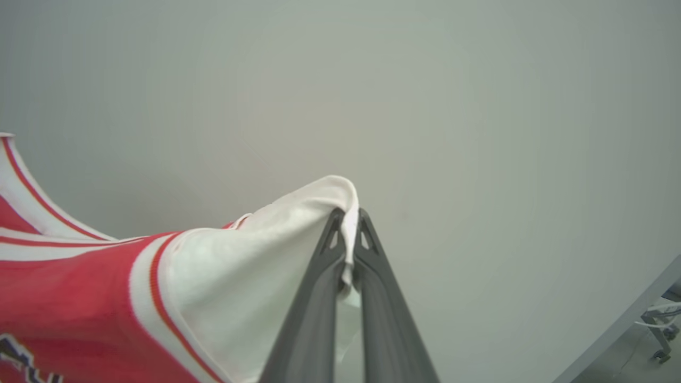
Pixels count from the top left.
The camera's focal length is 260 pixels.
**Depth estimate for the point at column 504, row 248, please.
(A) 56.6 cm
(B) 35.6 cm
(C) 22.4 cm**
B

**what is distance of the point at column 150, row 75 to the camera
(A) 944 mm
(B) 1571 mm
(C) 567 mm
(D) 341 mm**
D

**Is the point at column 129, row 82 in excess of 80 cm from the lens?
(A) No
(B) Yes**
A

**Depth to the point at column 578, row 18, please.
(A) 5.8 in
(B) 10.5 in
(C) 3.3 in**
B

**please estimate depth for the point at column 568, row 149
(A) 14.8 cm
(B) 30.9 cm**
B

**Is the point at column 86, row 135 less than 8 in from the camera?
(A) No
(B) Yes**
A

